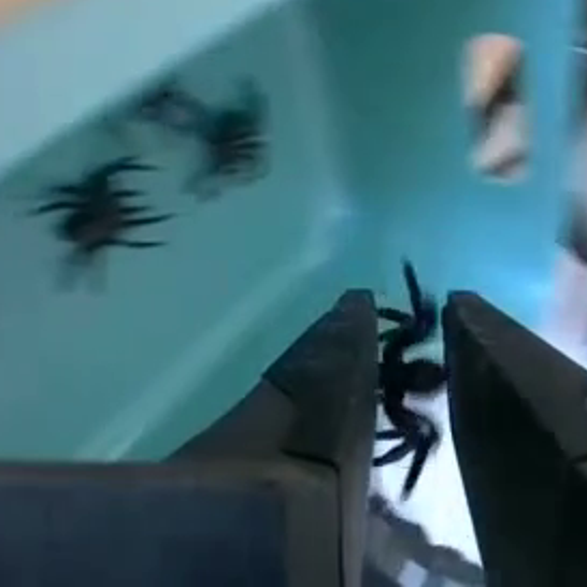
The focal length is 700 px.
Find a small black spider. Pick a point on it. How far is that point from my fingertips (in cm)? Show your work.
Where the fingertips would meet: pixel (417, 327), depth: about 11.0 cm
Small black spider: pixel (226, 127), depth: about 19.8 cm
Ahead = object depth - fingertip depth = 19.8 - 11.0 = 8.8 cm
Right of the fingertips: about -4.6 cm
Down from the fingertips: about -4.1 cm
Distance = sqrt(ahead^2 + right^2 + down^2) = sqrt(8.8^2 + (-4.6)^2 + (-4.1)^2) = 10.7 cm
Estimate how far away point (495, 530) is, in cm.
8.0
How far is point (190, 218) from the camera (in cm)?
19.8
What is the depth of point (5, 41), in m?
0.123
